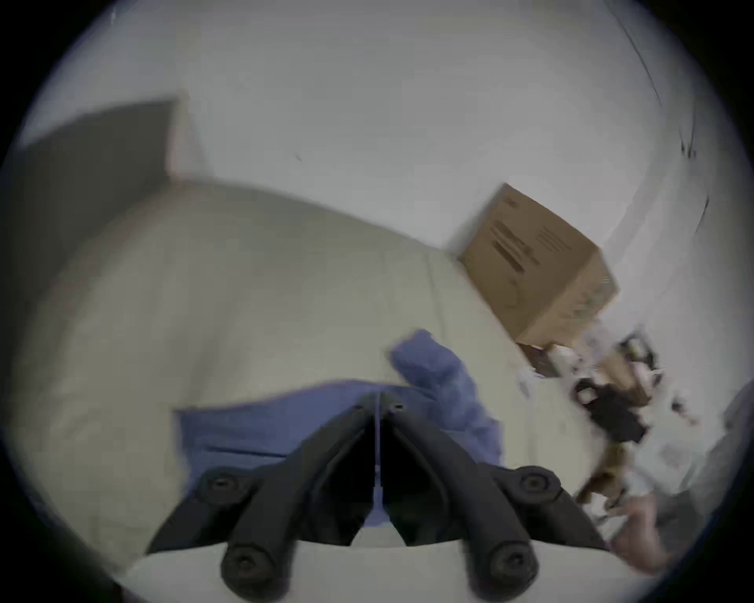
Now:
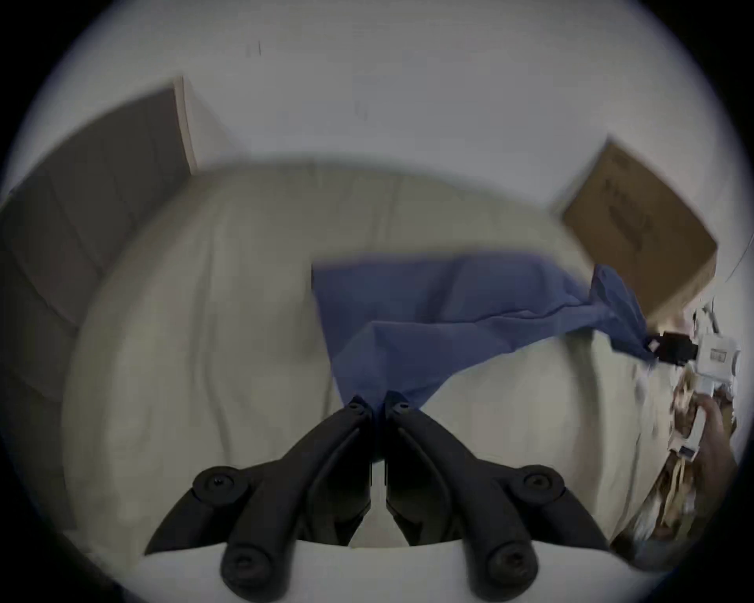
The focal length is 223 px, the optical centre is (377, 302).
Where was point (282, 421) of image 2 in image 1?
[207, 323]
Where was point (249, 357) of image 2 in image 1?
[199, 294]
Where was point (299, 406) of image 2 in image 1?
[218, 318]
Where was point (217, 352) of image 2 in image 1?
[181, 290]
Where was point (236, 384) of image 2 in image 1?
[187, 304]
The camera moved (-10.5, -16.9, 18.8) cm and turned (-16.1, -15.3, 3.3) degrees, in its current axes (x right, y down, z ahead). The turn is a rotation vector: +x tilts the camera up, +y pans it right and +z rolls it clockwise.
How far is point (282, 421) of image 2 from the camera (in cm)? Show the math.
Match in image 1: (207, 323)
Lens distortion: too large to triangulate
Depth by eye ≈ 19.4 cm
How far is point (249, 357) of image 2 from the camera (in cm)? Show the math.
Match in image 1: (199, 294)
Lens distortion: too large to triangulate
Depth by eye ≈ 22.4 cm
